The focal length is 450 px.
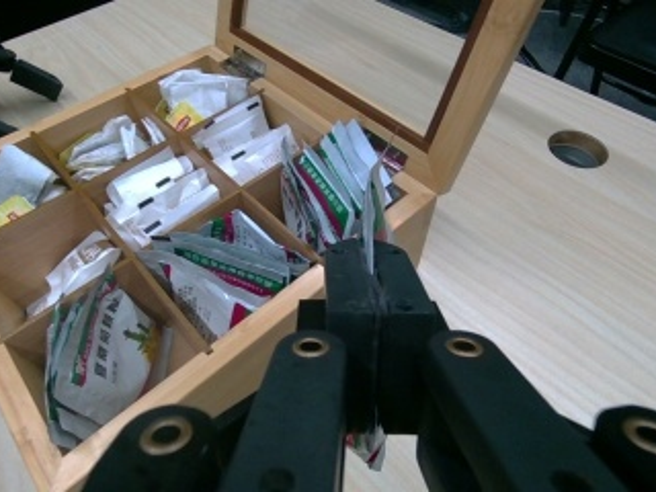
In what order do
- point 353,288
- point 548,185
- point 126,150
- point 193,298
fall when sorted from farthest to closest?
point 548,185, point 126,150, point 193,298, point 353,288

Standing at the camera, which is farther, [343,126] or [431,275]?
[431,275]

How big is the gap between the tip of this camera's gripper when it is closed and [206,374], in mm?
109

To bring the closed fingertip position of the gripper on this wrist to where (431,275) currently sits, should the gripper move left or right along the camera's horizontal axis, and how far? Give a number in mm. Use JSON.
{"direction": "right", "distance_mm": 64}

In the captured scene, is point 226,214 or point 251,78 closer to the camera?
point 226,214

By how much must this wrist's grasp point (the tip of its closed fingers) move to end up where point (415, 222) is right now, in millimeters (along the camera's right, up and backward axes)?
(42, 22, -143)

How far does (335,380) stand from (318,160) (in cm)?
20.6

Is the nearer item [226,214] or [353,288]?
[353,288]

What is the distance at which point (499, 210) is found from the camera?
0.345 metres

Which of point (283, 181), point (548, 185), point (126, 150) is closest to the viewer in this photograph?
point (283, 181)

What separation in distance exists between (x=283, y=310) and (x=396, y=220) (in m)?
0.080

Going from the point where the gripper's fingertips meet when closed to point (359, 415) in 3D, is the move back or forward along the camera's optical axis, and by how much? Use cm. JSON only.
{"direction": "back", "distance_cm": 2.8}

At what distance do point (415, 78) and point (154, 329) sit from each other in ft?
0.699

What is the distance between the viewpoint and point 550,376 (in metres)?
0.267

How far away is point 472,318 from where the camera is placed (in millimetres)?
289

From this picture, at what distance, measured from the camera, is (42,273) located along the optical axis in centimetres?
27.5

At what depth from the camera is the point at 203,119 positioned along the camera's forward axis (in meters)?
0.296

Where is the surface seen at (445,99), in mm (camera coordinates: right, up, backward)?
(62, 77, -235)

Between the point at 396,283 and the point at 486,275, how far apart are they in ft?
0.786

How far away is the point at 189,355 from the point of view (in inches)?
10.19

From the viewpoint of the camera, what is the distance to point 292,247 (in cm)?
23.5

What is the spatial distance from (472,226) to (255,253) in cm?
18.3

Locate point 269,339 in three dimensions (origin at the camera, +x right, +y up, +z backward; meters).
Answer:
(-0.028, -0.044, -0.210)

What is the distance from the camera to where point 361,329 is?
8.0cm

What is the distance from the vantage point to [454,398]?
62 millimetres

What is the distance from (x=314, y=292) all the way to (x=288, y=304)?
0.57 inches

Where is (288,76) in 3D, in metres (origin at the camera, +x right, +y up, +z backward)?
(-0.028, 0.118, -0.309)
